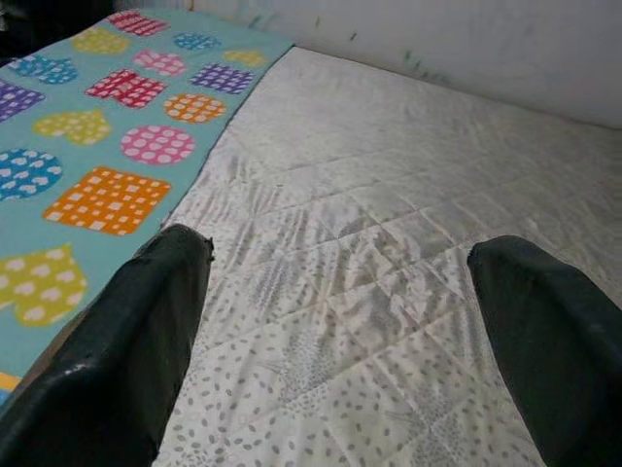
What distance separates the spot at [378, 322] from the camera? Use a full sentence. The estimated depth of the spot at [378, 322] from the camera is 52.2 cm.
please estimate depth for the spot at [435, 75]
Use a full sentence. Along the camera's viewing axis, the spot at [435, 75] is 126.8 cm out.
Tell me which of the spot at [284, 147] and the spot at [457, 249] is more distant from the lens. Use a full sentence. Of the spot at [284, 147] and the spot at [457, 249], the one farther from the camera is the spot at [284, 147].
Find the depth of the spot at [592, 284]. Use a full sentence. From the lens, the spot at [592, 284] is about 7.1 cm away.
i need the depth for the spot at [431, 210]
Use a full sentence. The distance from the camera to the spot at [431, 210] is 73.4 cm.
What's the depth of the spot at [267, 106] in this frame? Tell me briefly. The depth of the spot at [267, 106] is 91.7 cm.
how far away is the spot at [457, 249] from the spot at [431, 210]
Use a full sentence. The real-world distance between the spot at [431, 210] and the spot at [457, 249] is approximately 10.0 cm.
